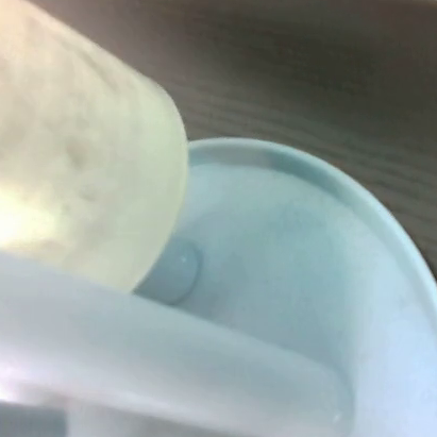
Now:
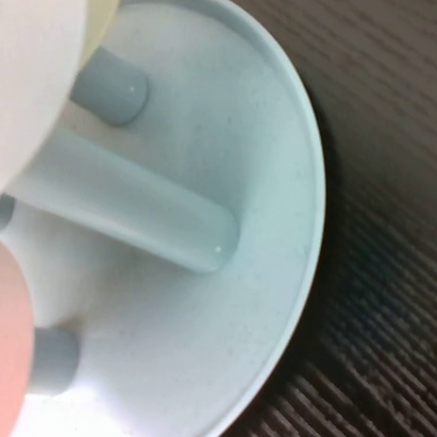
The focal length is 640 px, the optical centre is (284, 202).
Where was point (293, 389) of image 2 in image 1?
out of view
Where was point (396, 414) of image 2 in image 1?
on the gripper
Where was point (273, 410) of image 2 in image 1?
out of view
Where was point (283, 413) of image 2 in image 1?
out of view
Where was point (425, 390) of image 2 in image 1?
on the gripper
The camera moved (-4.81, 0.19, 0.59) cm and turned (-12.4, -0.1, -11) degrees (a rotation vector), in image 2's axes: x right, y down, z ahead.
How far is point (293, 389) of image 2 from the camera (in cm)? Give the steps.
In image 1: out of view, so can't triangulate
Depth by eye ≈ 19.8 cm
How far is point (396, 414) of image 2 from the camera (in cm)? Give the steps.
In image 1: it moves with the camera, so can't triangulate
Depth by eye ≈ 8.3 cm
